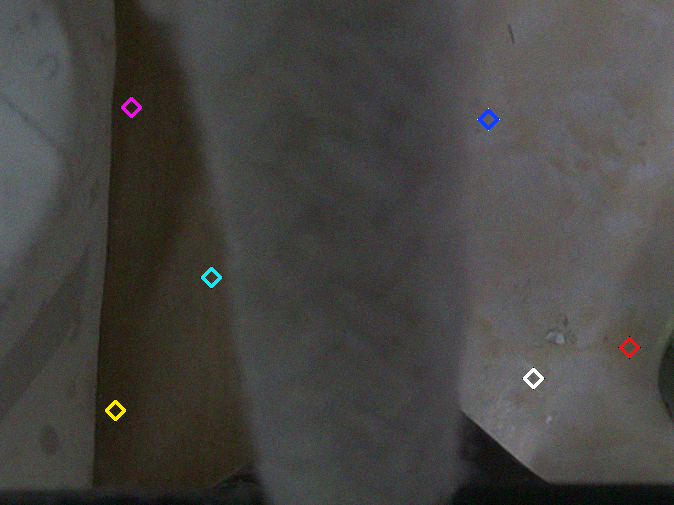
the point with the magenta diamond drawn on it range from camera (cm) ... 26.4
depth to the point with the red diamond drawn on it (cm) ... 25.9
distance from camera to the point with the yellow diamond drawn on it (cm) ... 26.2
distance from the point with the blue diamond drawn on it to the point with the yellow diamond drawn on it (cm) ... 17.9
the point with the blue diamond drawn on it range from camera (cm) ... 26.1
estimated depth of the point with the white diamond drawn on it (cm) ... 26.0
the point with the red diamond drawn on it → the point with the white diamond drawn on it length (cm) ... 4.1
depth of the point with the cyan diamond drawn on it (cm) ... 26.1
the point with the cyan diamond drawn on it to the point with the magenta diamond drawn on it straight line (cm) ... 7.0
